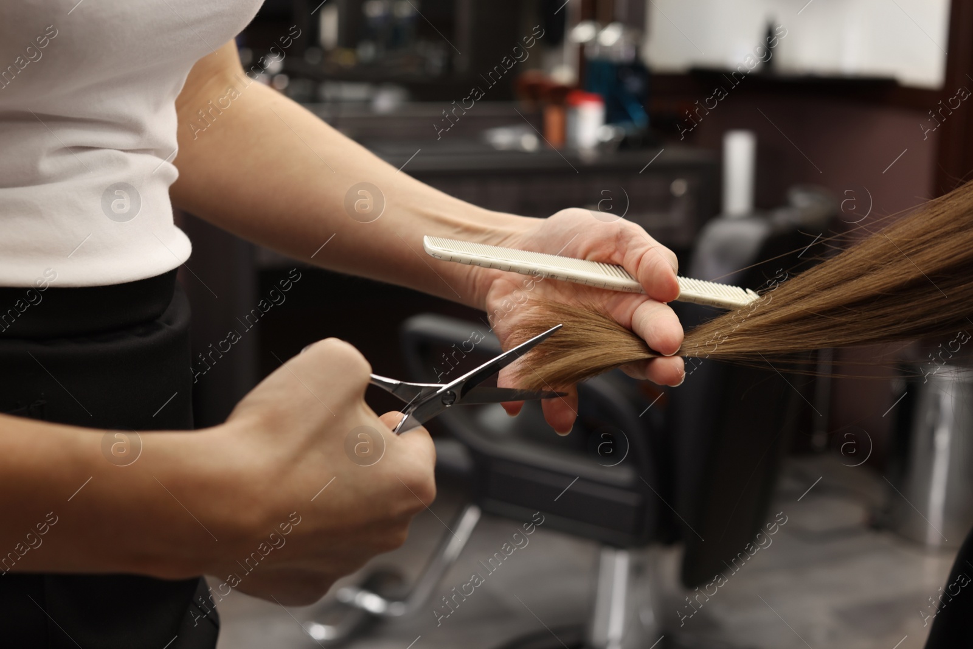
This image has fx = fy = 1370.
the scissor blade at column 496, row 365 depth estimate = 69.5 cm
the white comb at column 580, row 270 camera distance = 68.8 cm
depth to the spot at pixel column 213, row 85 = 76.6 cm
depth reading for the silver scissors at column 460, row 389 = 68.5 cm
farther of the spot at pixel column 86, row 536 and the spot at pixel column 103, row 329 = the spot at pixel column 103, row 329
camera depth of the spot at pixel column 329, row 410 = 56.2 cm
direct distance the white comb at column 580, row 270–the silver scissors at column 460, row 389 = 8.5 cm
